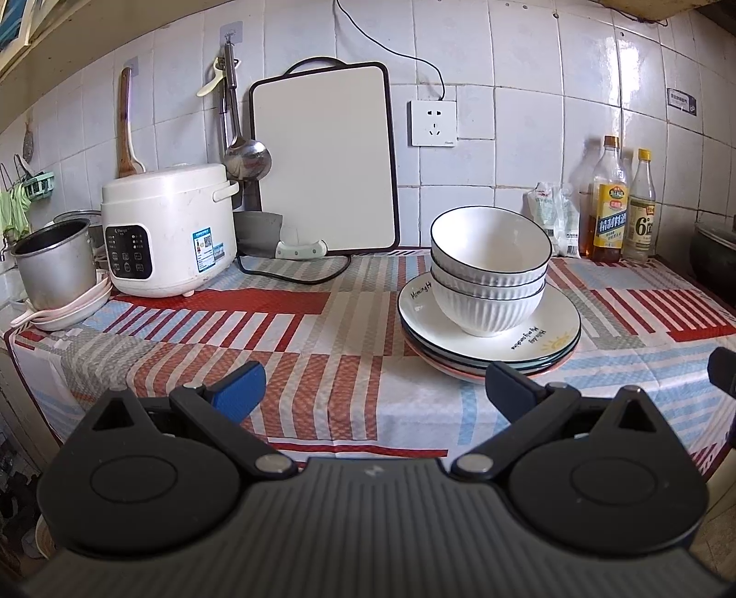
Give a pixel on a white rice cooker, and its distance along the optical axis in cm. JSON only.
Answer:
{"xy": [168, 230], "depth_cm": 45.3}

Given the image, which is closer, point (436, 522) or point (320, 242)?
point (436, 522)

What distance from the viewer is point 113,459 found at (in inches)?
1.97

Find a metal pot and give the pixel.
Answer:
(53, 262)

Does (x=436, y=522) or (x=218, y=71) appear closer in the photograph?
(x=436, y=522)

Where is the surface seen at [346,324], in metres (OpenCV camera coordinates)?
(-0.031, 0.051, 0.431)

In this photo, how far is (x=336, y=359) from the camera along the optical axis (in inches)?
14.39

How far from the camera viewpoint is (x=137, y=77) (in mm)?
579

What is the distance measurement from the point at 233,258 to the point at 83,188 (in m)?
0.616

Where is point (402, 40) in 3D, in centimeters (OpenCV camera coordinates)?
(6.0, -46.4, 53.1)

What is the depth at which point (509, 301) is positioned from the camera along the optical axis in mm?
281

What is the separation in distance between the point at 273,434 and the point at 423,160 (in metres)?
0.539

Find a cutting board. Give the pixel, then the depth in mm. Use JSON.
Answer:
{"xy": [324, 159], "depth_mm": 610}

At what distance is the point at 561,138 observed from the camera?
57.2 centimetres

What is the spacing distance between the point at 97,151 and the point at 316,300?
0.784 metres

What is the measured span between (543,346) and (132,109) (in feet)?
3.145

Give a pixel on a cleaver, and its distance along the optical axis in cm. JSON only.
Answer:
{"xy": [259, 234], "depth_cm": 66.6}

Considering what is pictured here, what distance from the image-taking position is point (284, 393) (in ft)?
1.027

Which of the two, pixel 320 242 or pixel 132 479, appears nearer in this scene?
pixel 132 479

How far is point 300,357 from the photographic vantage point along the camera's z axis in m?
0.369

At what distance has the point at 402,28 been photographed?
52.0cm
